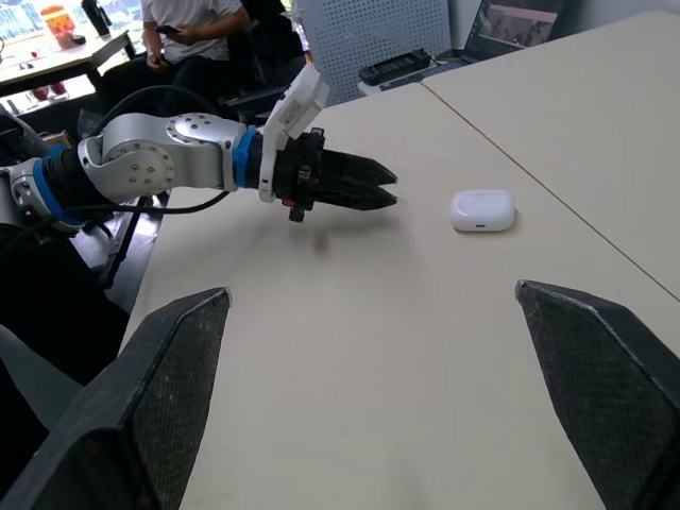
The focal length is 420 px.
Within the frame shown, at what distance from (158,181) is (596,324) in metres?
0.349

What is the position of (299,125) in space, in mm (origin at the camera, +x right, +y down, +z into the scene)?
(-33, -102, 317)

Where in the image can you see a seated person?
[214,22]

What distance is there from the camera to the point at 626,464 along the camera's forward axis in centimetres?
6.5

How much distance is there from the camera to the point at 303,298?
1.119 feet

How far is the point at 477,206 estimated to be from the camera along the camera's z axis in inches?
13.86

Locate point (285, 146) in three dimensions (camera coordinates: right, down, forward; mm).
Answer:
(-45, -90, 331)

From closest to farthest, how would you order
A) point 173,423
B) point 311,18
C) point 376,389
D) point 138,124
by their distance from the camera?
point 173,423 < point 376,389 < point 138,124 < point 311,18

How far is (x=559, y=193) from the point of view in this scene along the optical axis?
14.39 inches

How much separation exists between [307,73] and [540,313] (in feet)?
0.865

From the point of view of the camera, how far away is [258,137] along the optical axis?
1.153ft

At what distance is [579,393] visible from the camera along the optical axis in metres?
0.077

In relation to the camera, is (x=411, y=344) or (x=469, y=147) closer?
(x=411, y=344)

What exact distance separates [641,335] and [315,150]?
11.79 inches

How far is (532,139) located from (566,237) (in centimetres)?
17.2

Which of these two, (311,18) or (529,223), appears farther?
(311,18)

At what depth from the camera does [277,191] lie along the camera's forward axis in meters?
0.351

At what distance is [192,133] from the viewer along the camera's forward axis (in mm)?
343
